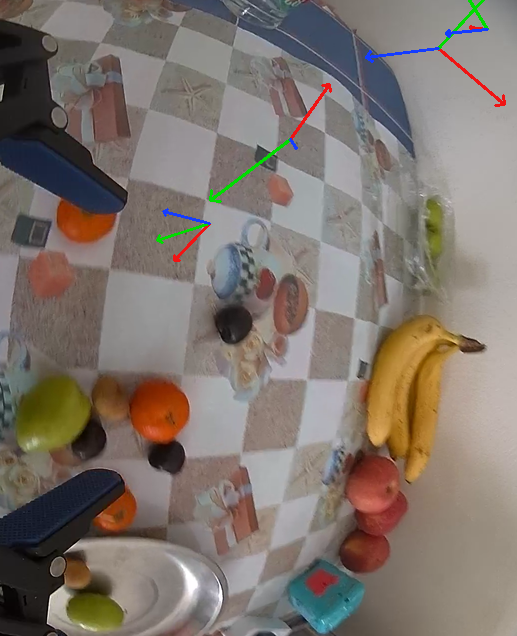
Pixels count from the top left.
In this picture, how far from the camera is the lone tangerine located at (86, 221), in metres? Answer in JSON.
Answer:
{"value_m": 0.146}
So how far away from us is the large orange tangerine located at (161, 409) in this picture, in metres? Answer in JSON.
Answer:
{"value_m": 0.171}
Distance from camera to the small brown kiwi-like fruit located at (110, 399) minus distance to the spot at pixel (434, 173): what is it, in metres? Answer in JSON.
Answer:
{"value_m": -0.269}
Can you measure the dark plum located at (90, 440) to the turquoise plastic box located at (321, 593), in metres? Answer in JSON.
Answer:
{"value_m": 0.358}
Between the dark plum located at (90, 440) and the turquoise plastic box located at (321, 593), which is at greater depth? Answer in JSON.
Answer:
{"value": "turquoise plastic box"}
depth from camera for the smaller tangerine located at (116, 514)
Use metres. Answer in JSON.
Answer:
{"value_m": 0.151}
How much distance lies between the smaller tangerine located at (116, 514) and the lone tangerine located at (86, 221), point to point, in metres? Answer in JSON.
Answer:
{"value_m": 0.181}
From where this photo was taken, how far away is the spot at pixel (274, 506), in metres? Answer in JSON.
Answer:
{"value_m": 0.268}
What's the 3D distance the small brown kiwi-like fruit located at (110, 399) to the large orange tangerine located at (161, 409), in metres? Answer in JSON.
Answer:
{"value_m": 0.031}
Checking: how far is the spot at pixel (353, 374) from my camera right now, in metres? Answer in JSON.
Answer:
{"value_m": 0.321}
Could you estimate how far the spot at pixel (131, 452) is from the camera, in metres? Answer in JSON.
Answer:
{"value_m": 0.189}
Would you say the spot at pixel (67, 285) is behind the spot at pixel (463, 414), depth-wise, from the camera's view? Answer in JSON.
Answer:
{"value": false}
